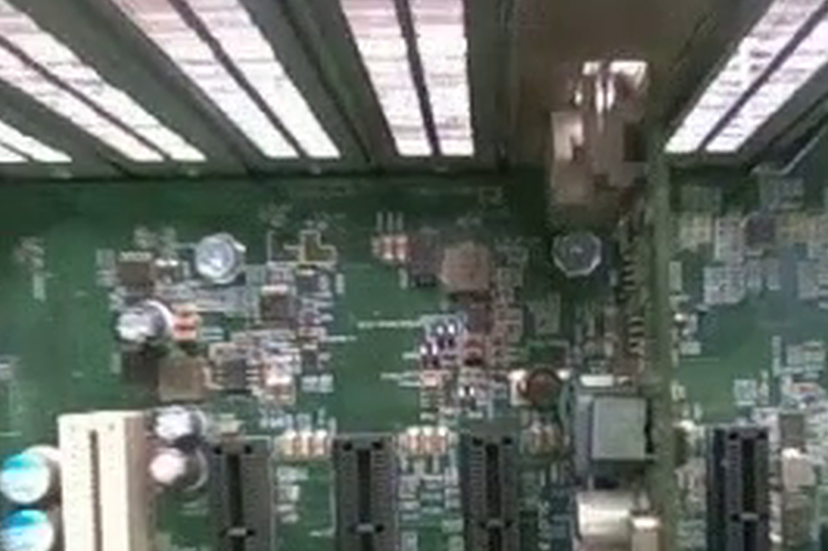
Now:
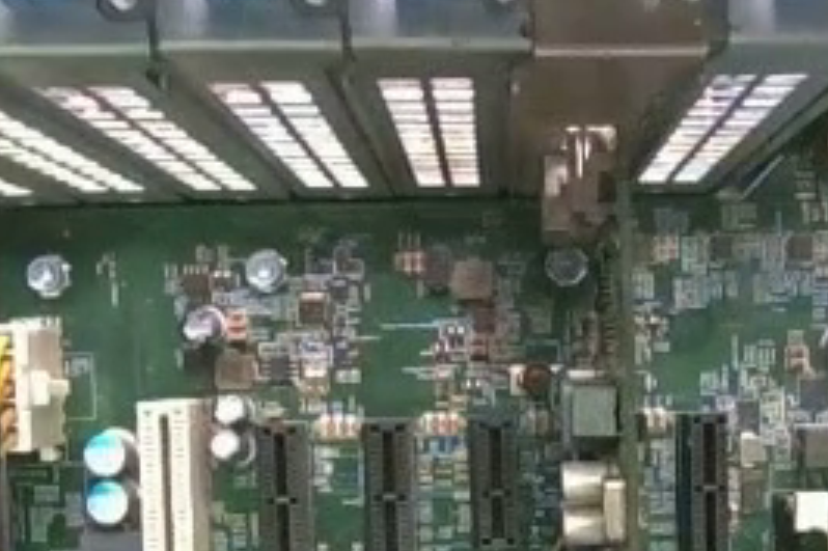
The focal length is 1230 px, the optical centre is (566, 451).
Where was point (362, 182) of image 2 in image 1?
[332, 149]
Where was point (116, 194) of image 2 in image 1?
[38, 166]
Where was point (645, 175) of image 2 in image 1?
[675, 141]
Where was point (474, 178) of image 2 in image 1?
[468, 146]
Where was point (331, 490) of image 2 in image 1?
[297, 519]
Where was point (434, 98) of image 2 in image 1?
[413, 28]
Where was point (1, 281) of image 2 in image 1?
out of view
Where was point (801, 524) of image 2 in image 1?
out of view
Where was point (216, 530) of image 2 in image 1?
out of view
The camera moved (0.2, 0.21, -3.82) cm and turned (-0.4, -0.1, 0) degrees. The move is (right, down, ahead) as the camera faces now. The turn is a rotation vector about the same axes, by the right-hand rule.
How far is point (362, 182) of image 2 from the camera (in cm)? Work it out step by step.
In image 1: (332, 149)
Lens distortion: small
Without the rotation = (332, 149) rotated by (0.4, 0.1, 0) degrees = (334, 140)
Disparity in y = 140 - 182 = -42 px
Pixels from centre = 140 - 451 = -311 px
Depth = (focal length * move down - pixels from centre * move ahead) / disparity = (1230 * 0.21 - (-311) * (-3.82)) / (-42) = (258.3 - 1188.02) / (-42) = -929.72 / (-42) = 22.1 cm
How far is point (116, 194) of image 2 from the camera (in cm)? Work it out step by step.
In image 1: (38, 166)
Lens distortion: small
Without the rotation = (38, 166) rotated by (0.4, 0.1, 0) degrees = (40, 157)
Disparity in x = 40 - 116 = -76 px
Pixels from centre = 40 - 566 = -526 px
Depth = (focal length * move right - pixels from centre * move ahead) / disparity = (1230 * 0.2 - (-526) * (-3.82)) / (-76) = (246 - 2009.32) / (-76) = -1763.32 / (-76) = 23.2 cm
